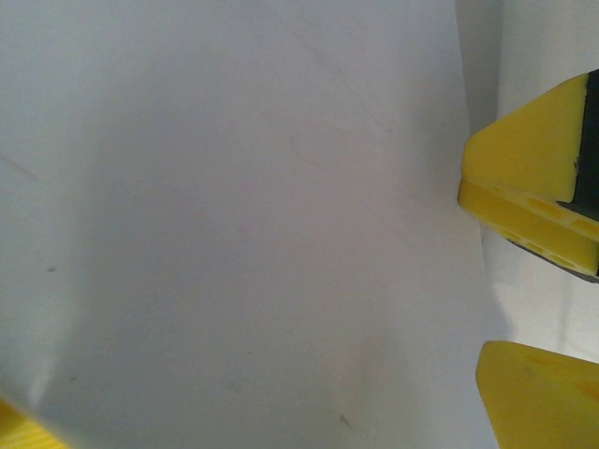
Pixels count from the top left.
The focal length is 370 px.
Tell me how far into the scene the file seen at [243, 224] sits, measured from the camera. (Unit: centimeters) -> The camera is 10 cm from the file seen at [243, 224].
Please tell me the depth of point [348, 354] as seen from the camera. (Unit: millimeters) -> It's 142 mm away.
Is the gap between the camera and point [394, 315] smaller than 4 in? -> No
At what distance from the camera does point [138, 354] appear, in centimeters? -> 9 cm from the camera.
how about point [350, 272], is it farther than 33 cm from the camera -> No
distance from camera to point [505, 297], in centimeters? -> The depth is 22 cm.
